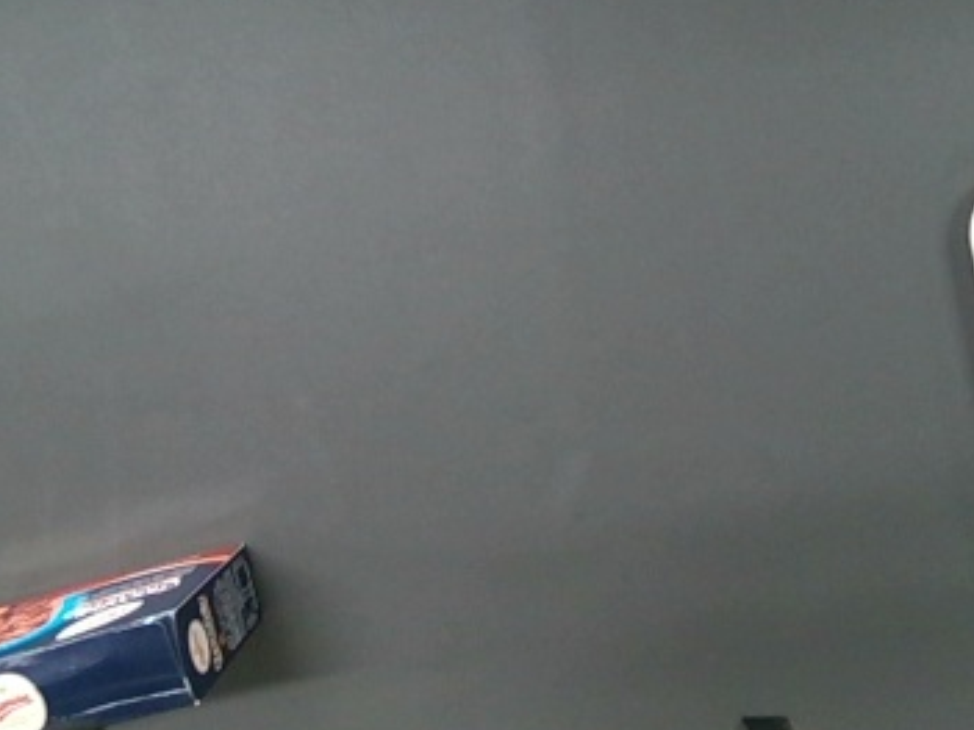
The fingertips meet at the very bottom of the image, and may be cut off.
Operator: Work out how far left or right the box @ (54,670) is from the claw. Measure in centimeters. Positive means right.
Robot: -16.8
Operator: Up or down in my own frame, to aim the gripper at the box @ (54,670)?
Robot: down
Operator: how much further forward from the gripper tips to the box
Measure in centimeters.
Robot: 26.5
